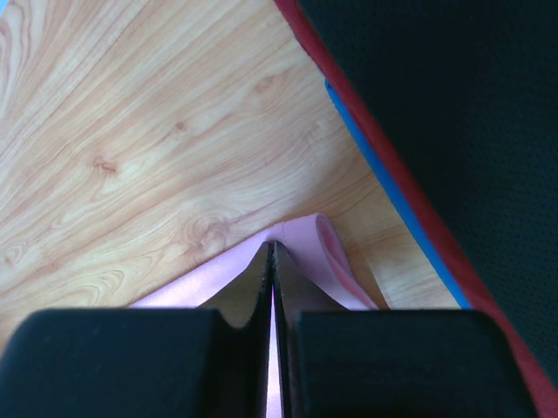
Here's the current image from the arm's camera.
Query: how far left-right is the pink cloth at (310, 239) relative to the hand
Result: Just about 1.5 centimetres right.
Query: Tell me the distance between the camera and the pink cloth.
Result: Maybe 13.5 centimetres.
